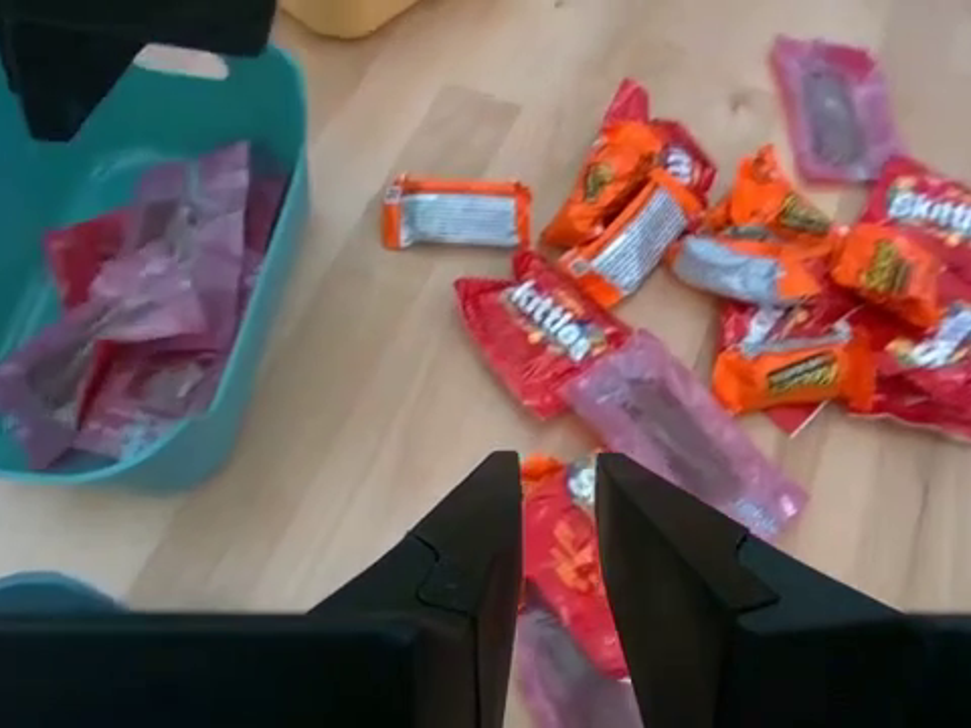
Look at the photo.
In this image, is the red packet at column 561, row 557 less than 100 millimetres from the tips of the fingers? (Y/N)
N.
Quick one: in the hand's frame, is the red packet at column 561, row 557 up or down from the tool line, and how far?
107 millimetres down.
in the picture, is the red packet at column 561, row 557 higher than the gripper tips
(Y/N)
N.
